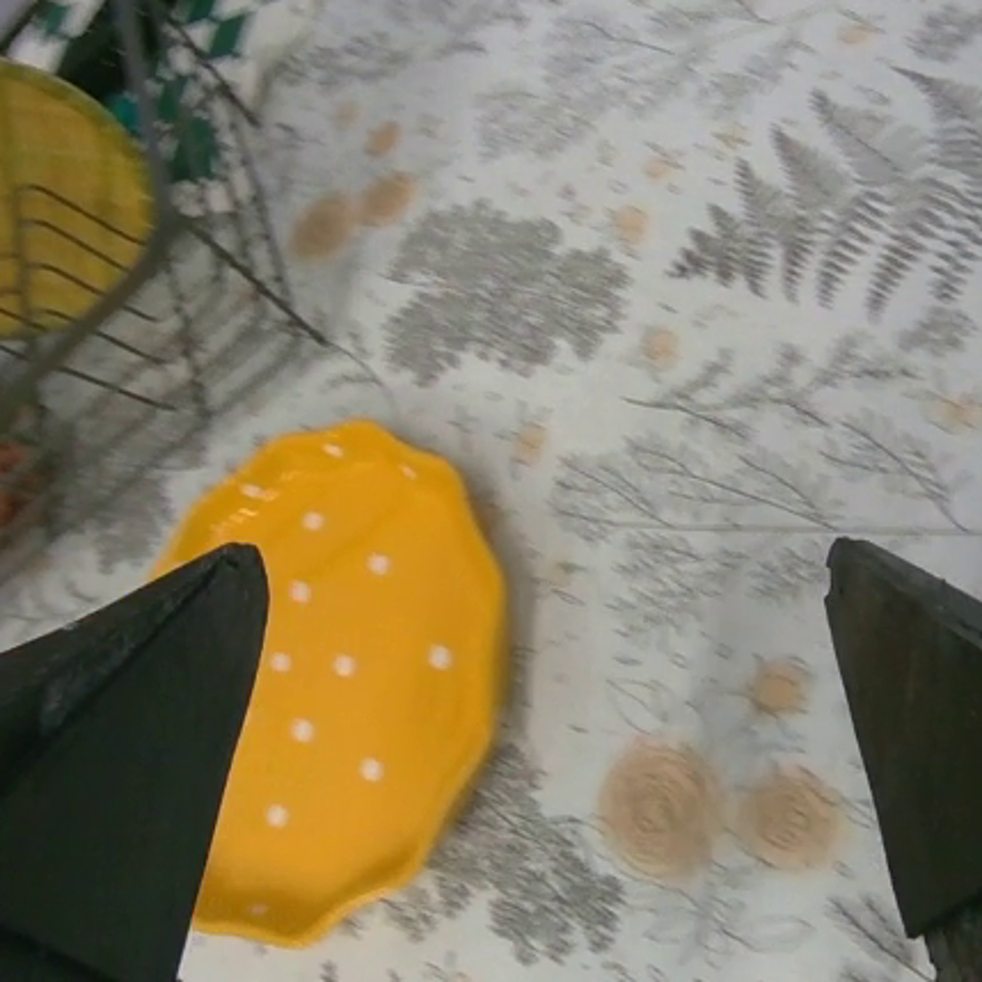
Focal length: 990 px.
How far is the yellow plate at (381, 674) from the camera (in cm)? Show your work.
Actual size ≈ 18.3 cm
Opposite edges: (314, 433), (365, 902)
Size in pixels = √((365 - 314)² + (902 - 433)²) = 472 px
Depth = focal length · actual size / size in pixels = 990 · 18.3 / 472 = 38.4 cm
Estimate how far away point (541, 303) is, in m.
0.407
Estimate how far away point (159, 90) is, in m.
0.620
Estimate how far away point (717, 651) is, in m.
0.319
